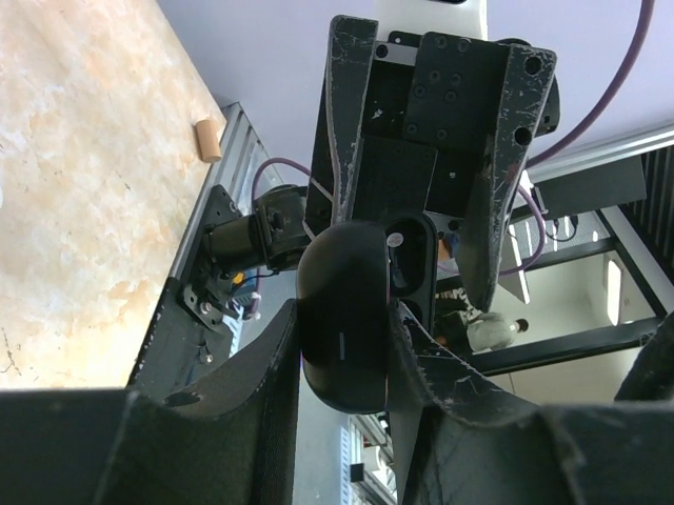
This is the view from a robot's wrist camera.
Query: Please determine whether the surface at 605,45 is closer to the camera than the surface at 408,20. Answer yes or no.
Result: No.
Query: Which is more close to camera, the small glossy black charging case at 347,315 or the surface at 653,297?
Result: small glossy black charging case at 347,315
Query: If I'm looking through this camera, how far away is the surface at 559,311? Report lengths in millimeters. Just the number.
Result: 4340
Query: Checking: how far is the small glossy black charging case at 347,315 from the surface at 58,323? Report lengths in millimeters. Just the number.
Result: 285
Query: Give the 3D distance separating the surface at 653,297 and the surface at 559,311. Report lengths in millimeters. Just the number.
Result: 787
